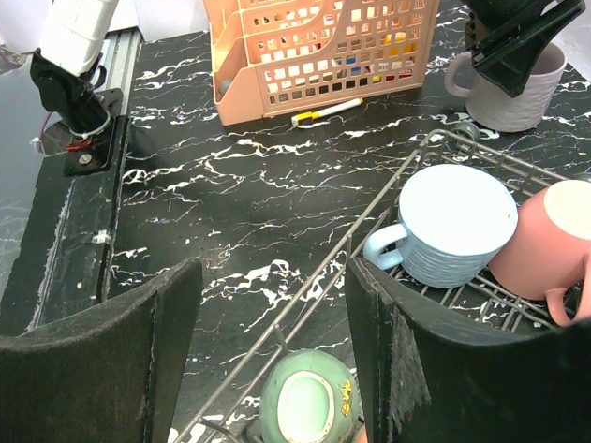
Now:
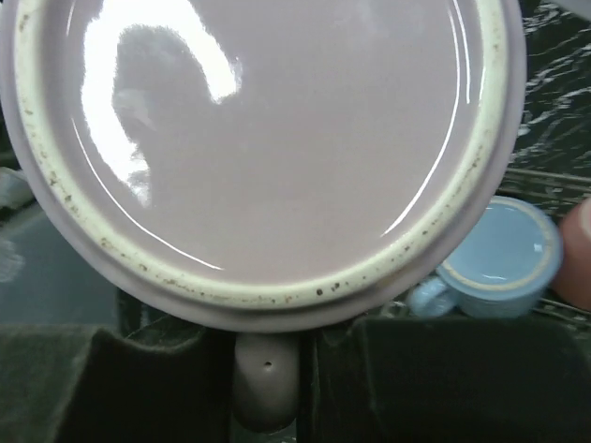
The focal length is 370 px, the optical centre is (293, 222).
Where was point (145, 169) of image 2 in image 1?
out of view
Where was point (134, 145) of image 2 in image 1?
out of view
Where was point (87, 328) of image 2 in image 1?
on the gripper
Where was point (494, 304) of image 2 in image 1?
[446, 259]
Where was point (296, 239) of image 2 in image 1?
out of view
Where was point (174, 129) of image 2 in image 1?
out of view
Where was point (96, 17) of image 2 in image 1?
out of view
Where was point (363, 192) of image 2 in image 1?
out of view
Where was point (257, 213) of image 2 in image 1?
out of view
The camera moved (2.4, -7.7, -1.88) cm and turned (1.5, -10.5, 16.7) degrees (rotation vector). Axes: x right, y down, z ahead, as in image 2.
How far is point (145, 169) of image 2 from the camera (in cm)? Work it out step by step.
Same point in image 1: out of view, so can't triangulate
Depth by eye ≈ 7.8 cm
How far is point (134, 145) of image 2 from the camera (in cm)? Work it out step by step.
Same point in image 1: out of view, so can't triangulate
Depth by eye ≈ 7.8 cm
